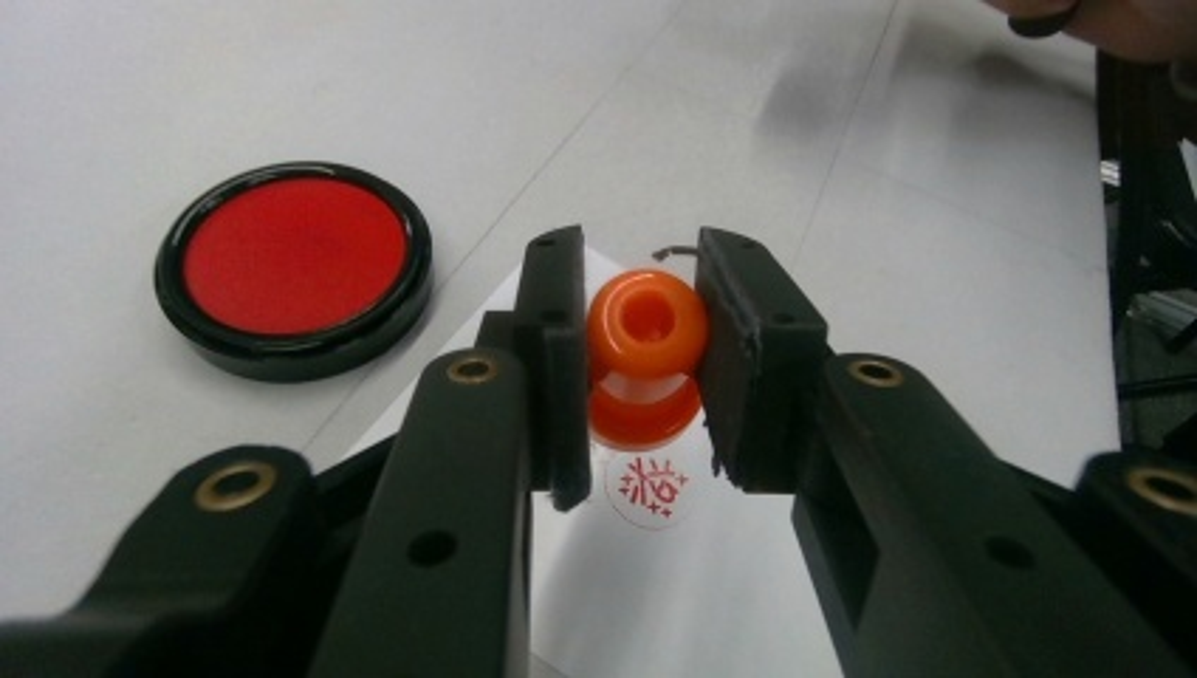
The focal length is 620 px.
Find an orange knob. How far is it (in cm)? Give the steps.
Position in the image: (645, 320)
Edge pixels: (647, 272), (647, 447)
Size in pixels = 447 - 272 = 175 px
Physical size: about 3.0 cm
Distance = focal length * physical size / size in pixels = 620 * 3.0 / 175 = 10.6 cm
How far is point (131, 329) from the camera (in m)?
0.157
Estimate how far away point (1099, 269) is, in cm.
22.8
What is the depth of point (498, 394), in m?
0.072
